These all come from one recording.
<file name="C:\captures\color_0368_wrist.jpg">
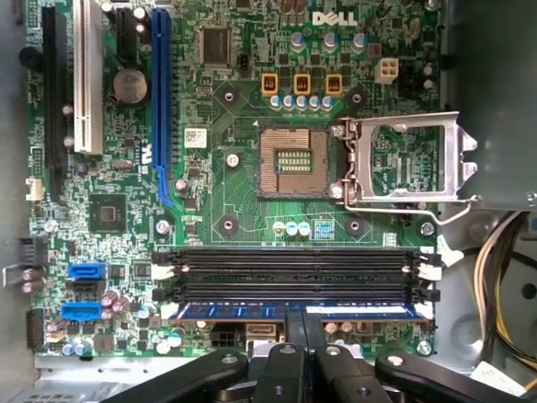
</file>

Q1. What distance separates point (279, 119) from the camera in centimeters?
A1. It's roughly 21.5 centimetres from the lens.

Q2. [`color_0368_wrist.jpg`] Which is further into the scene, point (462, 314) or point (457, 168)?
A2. Looks like point (462, 314).

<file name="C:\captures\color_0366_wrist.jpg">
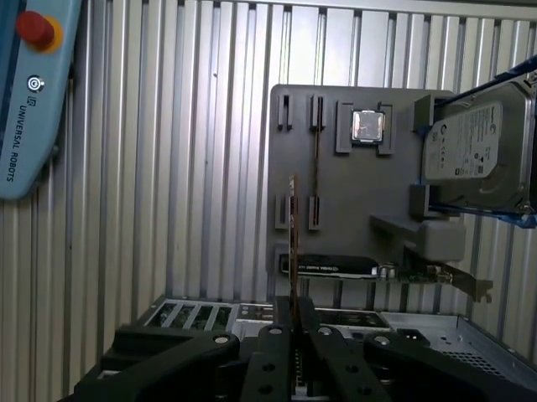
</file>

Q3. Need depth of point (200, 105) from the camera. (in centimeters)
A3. 37.0 centimetres.

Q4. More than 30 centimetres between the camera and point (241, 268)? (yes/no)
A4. Yes

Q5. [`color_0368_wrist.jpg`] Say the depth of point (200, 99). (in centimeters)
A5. It's 21.7 centimetres away.

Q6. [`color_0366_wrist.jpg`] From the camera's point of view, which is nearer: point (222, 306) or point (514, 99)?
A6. Point (514, 99) is nearer.

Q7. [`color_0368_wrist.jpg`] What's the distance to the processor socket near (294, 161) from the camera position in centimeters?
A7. Looks like 21.5 centimetres.

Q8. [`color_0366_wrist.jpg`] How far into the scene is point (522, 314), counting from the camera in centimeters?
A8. The camera is 38.9 centimetres from point (522, 314).

